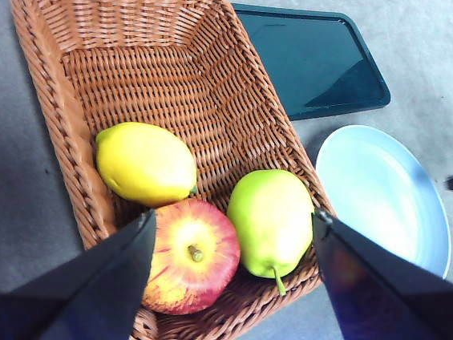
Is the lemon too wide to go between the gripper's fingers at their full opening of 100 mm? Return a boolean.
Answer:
false
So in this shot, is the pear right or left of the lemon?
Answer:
right
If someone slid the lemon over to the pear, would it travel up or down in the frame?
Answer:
down
